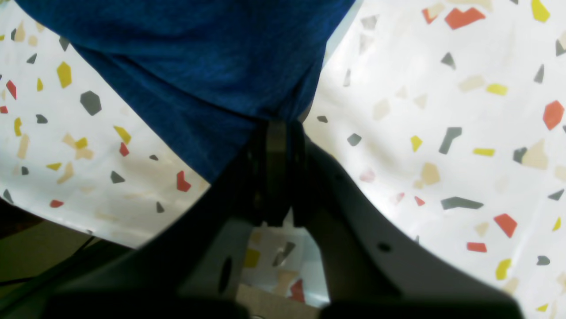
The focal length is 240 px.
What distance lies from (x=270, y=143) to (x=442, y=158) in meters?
0.092

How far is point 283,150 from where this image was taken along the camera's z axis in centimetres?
9.0

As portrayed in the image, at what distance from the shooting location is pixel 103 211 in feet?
0.482

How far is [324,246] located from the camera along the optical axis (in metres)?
0.082

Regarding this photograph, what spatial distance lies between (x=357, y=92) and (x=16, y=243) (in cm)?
173.4

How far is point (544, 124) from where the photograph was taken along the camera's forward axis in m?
0.114

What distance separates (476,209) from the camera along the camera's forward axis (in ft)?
0.411

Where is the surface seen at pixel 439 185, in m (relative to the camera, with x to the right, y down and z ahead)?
(0.081, 0.013, 0.126)

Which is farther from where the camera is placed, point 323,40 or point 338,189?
point 323,40

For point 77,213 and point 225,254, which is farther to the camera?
point 77,213

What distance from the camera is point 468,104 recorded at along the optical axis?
0.386 feet

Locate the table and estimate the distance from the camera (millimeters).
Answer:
(442, 133), 121 millimeters

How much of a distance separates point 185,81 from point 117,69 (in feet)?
0.126

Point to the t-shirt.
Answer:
(199, 57)

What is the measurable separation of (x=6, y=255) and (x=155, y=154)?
1724mm

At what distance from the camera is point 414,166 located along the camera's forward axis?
0.413 ft

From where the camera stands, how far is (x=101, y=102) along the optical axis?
144 mm

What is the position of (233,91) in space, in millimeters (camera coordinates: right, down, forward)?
(-25, -34, 121)

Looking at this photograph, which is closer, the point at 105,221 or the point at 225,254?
the point at 225,254
